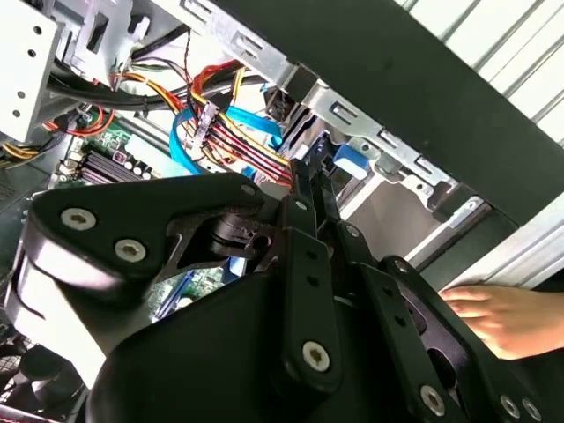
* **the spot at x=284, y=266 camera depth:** 9 centimeters
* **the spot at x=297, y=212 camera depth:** 11 centimeters
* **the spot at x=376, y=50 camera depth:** 13 centimeters
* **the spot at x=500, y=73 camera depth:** 29 centimeters
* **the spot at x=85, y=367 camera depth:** 7 centimeters
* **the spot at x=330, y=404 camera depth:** 6 centimeters
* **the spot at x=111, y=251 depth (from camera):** 7 centimeters
